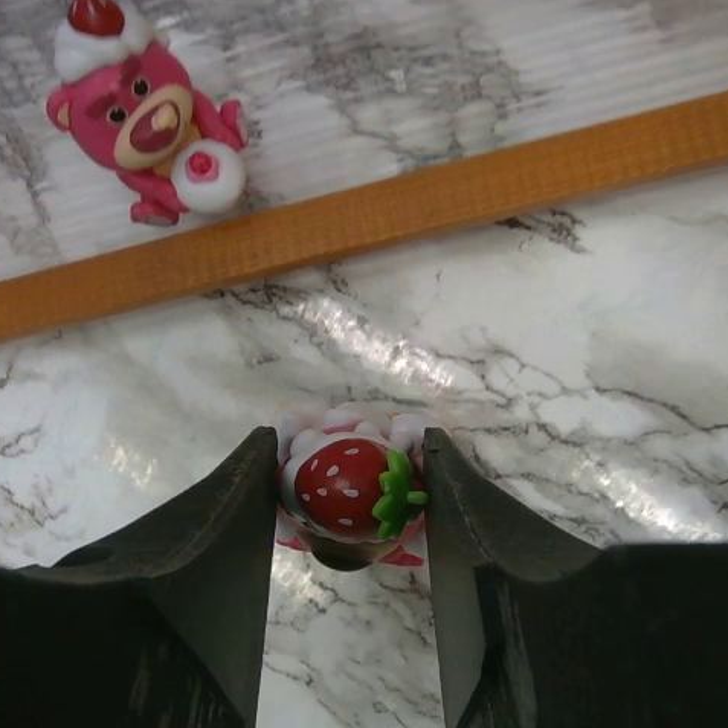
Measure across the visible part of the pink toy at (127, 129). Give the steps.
True size ≈ 3.6 cm
Edges: (97, 163), (183, 68)
Size in pixels = √((183 − 97)² + (163 − 68)²) = 128 px
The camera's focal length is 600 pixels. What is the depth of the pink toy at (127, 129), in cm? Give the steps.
Depth = focal length × true size / size in pixels = 600 × 3.6 / 128 = 16.9 cm
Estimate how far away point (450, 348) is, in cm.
20.3
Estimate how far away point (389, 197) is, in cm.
18.7
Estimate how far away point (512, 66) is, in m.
0.211
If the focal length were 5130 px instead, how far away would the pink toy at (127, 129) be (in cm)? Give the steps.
Depth = focal length × true size / size in pixels = 5130 × 3.6 / 128 = 144.3 cm
